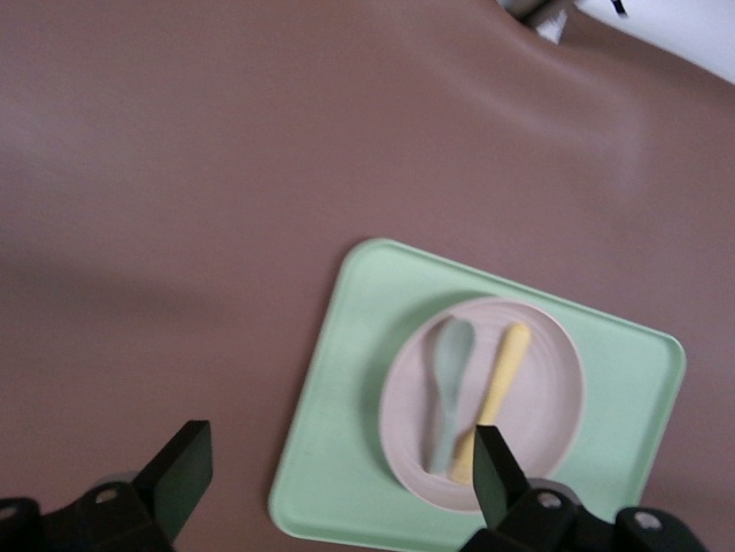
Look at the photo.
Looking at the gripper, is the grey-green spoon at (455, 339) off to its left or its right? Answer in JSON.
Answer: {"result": "right"}
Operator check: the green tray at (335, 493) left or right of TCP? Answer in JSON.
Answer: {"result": "left"}
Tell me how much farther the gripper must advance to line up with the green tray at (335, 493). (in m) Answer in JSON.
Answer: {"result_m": 0.209}
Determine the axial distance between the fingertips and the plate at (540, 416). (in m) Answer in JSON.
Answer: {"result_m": 0.256}
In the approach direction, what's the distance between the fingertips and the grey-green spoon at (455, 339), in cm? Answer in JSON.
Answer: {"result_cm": 21.4}
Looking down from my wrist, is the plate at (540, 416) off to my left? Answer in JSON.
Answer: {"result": false}
